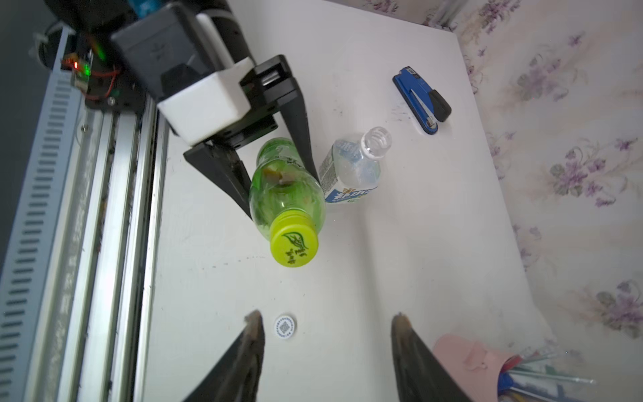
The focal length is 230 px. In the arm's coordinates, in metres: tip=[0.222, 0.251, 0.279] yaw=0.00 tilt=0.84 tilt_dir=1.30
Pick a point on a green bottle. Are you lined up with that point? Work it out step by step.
Green bottle: at (286, 194)
Where the gripper would land if lowered vertically: (273, 295)
Offset right in the picture ~ -0.014 m (as if seen from straight overhead; perspective puts the point's pixel right of the landing spot)
Offset up in the picture ~ 0.073 m
Picture right, in the arm's axes = (cos(yaw), sin(yaw)) = (cos(0.00), sin(0.00)) = (1.000, 0.000)
Picture up, in the arm's axes = (-sin(yaw), cos(yaw)) = (0.000, 1.000)
Move = offset right * picture right + offset up * picture up = -0.014 * (1.000, 0.000) + 0.073 * (0.000, 1.000) = (-0.014, 0.073) m
Goal = tip + move = (0.222, 0.251) + (-0.014, 0.073) = (0.208, 0.324) m
Length of the move = sqrt((-0.014)**2 + 0.073**2) = 0.074 m
Lined up (within 0.02 m)? 0.074 >= 0.02, so no
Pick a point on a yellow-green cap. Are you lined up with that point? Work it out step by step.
Yellow-green cap: at (293, 233)
Where the gripper would land if lowered vertically: (273, 295)
Offset right in the picture ~ -0.010 m (as if seen from straight overhead; perspective puts the point's pixel right of the landing spot)
Offset up in the picture ~ 0.043 m
Picture right, in the arm's axes = (cos(yaw), sin(yaw)) = (cos(0.00), sin(0.00)) = (1.000, 0.000)
Picture up, in the arm's axes = (-sin(yaw), cos(yaw)) = (0.000, 1.000)
Move = offset right * picture right + offset up * picture up = -0.010 * (1.000, 0.000) + 0.043 * (0.000, 1.000) = (-0.010, 0.043) m
Goal = tip + move = (0.222, 0.251) + (-0.010, 0.043) = (0.212, 0.294) m
Length of the move = sqrt((-0.010)**2 + 0.043**2) = 0.044 m
Lined up (within 0.02 m)? 0.044 >= 0.02, so no
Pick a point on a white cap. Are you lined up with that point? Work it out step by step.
White cap: at (284, 324)
Where the gripper would land if lowered vertically: (273, 295)
Offset right in the picture ~ 0.020 m
Offset up in the picture ~ -0.037 m
Picture right, in the arm's axes = (cos(yaw), sin(yaw)) = (cos(0.00), sin(0.00)) = (1.000, 0.000)
Picture up, in the arm's axes = (-sin(yaw), cos(yaw)) = (0.000, 1.000)
Move = offset right * picture right + offset up * picture up = 0.020 * (1.000, 0.000) + (-0.037) * (0.000, 1.000) = (0.020, -0.037) m
Goal = tip + move = (0.222, 0.251) + (0.020, -0.037) = (0.242, 0.214) m
Length of the move = sqrt(0.020**2 + (-0.037)**2) = 0.042 m
Lined up (within 0.02 m)? 0.042 >= 0.02, so no
